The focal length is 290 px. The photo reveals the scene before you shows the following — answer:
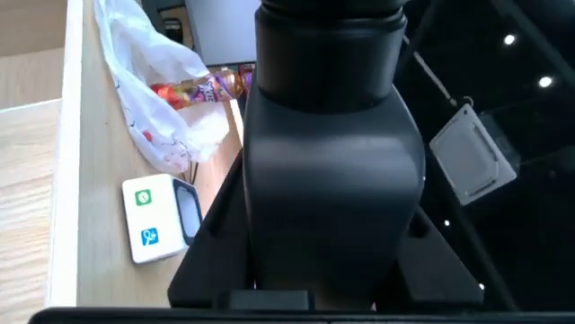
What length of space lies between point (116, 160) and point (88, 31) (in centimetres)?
16.1

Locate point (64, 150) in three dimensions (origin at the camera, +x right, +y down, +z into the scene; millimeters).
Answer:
(-196, -8, 256)

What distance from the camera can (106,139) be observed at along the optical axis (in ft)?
1.073

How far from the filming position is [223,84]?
570 mm

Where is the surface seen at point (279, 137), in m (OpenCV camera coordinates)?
(-0.001, -0.005, 0.061)

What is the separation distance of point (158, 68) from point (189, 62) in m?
0.063

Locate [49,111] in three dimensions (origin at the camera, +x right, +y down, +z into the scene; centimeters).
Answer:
(-22.8, -4.7, 27.9)

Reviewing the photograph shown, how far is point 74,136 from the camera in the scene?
0.270m

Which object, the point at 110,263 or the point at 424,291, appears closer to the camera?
the point at 424,291

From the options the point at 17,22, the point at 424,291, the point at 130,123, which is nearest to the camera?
the point at 424,291

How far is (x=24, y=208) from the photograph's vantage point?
0.237m

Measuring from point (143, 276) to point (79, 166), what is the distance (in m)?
0.140

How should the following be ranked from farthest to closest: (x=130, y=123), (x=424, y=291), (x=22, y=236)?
(x=130, y=123), (x=22, y=236), (x=424, y=291)

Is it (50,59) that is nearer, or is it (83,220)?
(83,220)

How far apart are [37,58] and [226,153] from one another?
0.712 m

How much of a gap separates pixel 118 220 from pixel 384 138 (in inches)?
12.51

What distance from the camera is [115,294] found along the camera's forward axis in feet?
0.856

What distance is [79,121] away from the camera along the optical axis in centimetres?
28.2

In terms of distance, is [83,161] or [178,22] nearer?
[83,161]

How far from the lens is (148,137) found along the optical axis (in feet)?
1.362

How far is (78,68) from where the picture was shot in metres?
0.309

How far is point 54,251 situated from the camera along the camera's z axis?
21.6 centimetres

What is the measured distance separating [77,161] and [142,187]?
0.073 meters
